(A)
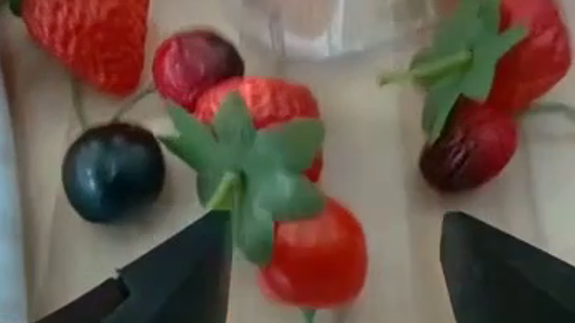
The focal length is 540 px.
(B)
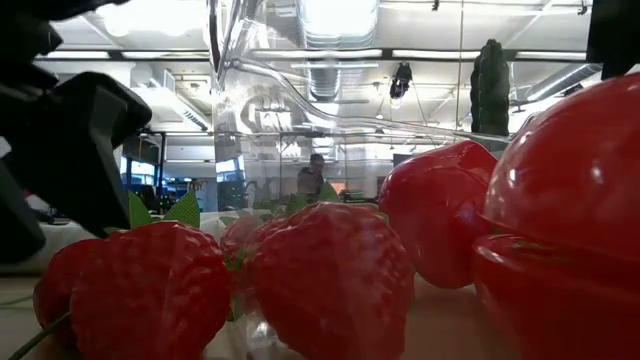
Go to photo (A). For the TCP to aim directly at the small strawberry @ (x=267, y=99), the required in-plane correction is 15 millimetres left and 24 millimetres up.
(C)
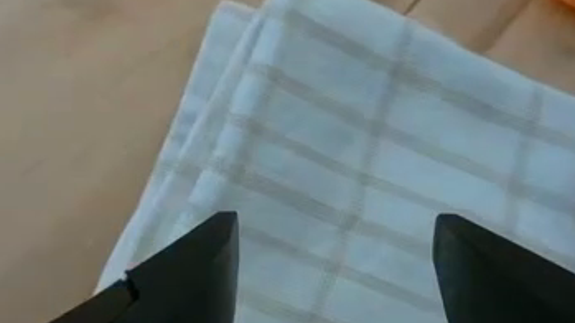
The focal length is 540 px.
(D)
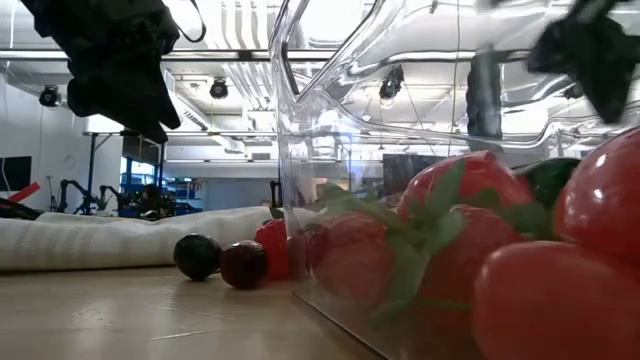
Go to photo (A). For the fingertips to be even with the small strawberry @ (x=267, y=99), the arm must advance 15 millimetres.
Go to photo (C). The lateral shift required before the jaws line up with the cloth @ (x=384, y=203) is 27 millimetres right.
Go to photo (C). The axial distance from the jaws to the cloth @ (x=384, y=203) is 93 millimetres.
